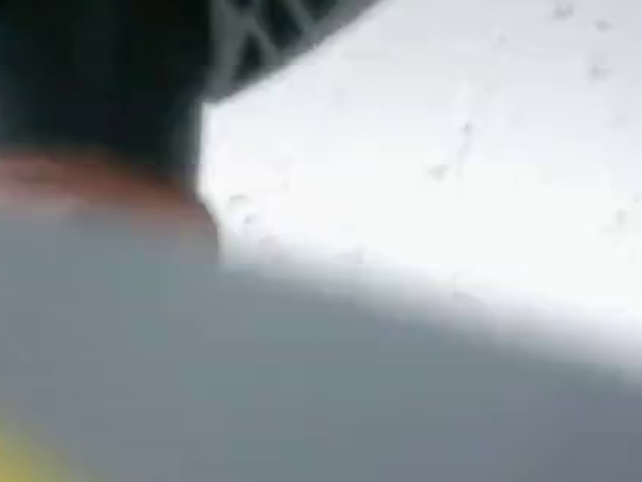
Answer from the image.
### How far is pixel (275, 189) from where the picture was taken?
30.1 centimetres.

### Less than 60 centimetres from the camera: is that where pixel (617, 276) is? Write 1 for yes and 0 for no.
1

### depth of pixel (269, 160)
30.4 centimetres.

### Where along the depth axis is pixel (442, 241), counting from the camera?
29.6 centimetres.

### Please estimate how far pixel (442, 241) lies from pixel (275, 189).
7.2 centimetres.

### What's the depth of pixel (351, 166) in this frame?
30.2 centimetres.

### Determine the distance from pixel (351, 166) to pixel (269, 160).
3.6 centimetres.

